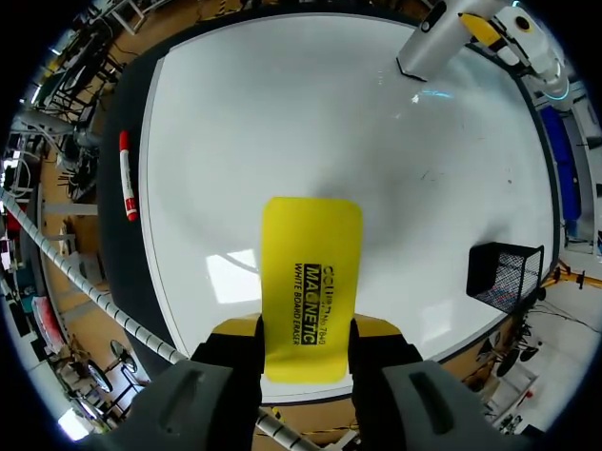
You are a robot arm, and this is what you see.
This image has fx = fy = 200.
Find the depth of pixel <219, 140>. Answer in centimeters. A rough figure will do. 19 cm
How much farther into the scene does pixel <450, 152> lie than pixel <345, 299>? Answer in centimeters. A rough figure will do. 10 cm
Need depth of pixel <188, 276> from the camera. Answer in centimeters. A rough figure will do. 20 cm
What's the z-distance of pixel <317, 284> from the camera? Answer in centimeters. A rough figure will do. 9 cm
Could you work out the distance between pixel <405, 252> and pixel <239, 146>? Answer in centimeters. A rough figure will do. 21 cm
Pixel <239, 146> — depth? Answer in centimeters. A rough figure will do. 19 cm
